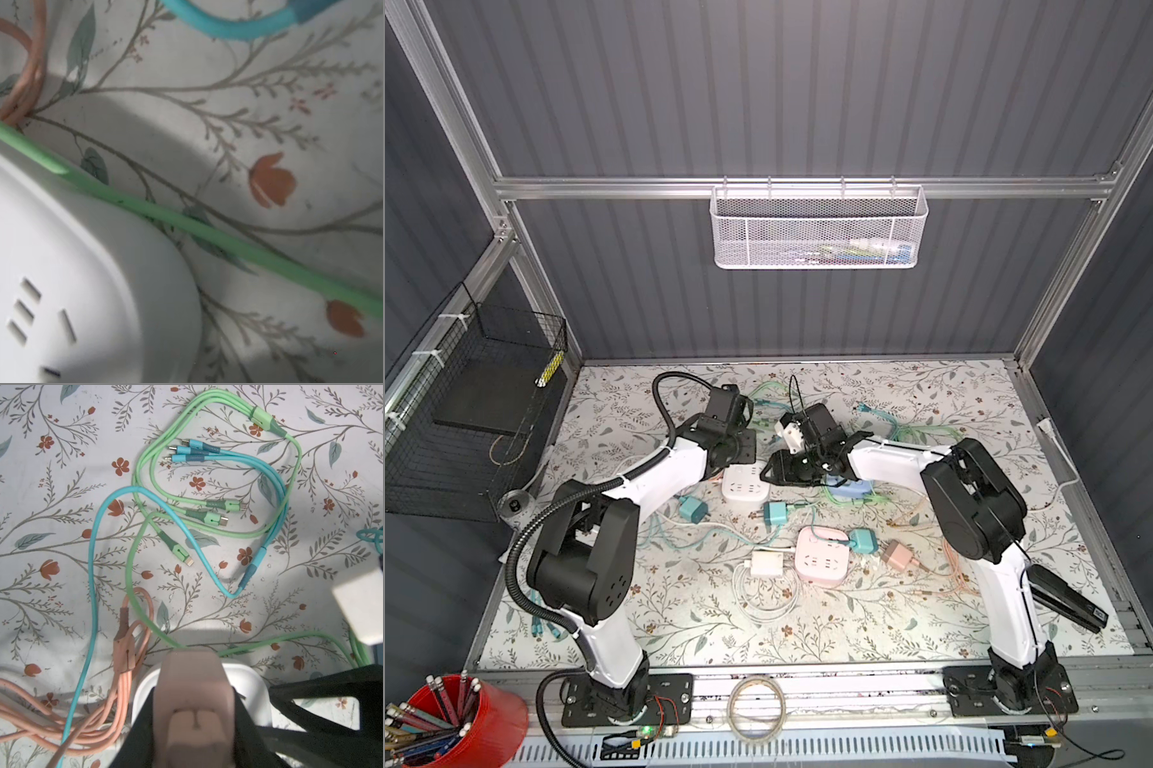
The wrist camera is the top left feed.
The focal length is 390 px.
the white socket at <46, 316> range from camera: 8.9 centimeters
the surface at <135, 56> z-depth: 11.5 centimeters
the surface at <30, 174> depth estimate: 9.6 centimeters
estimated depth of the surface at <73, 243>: 8.6 centimeters
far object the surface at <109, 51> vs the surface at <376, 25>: the surface at <109, 51>
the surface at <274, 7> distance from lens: 9.6 centimeters
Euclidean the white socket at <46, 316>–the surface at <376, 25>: 9.2 centimeters
